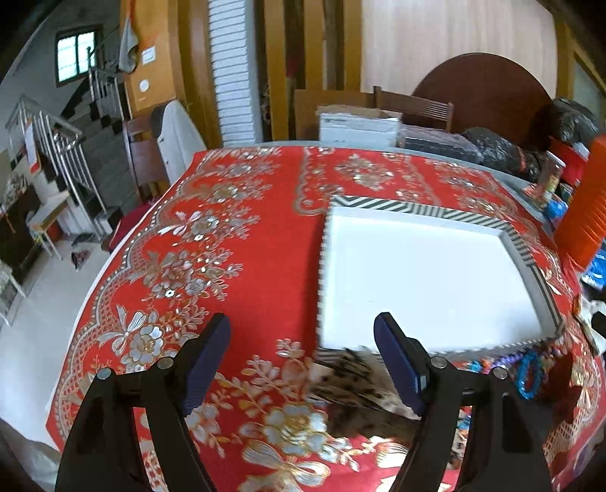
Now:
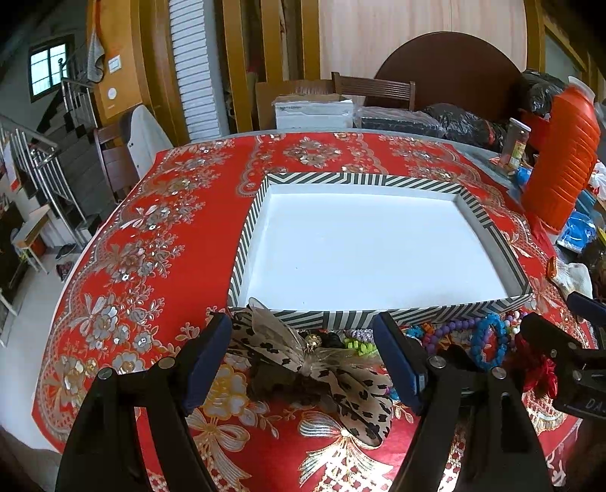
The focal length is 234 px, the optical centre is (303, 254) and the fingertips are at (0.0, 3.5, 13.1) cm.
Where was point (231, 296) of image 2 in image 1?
[319, 335]
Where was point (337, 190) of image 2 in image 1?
[397, 218]
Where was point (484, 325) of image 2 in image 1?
[527, 361]
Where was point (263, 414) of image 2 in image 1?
[343, 450]
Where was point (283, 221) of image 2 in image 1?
[349, 248]
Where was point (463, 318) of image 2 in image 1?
[511, 354]
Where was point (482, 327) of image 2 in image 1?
[525, 363]
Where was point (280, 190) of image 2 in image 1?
[342, 213]
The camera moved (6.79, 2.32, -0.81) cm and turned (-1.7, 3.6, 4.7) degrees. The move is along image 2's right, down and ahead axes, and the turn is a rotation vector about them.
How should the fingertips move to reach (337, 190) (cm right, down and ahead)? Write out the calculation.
Match in image 1: (397, 218)
Lens distortion: too large to triangulate
Depth ≈ 34.6 cm
Right of the camera ≈ 5.2 cm
Down from the camera ≈ -9.8 cm
From the fingertips = (right, down, depth) - fingertips = (5.2, -9.8, 34.6) - (0.0, 3.5, 13.1) = (5.2, -13.3, 21.5) cm
Between the fingers? no
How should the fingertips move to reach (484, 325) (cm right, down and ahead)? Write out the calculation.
Match in image 1: (527, 361)
Lens distortion: too large to triangulate
Depth ≈ 17.4 cm
Right of the camera ≈ 18.3 cm
Down from the camera ≈ 7.2 cm
From the fingertips = (right, down, depth) - fingertips = (18.3, 7.2, 17.4) - (0.0, 3.5, 13.1) = (18.3, 3.7, 4.3) cm
Between the fingers? no
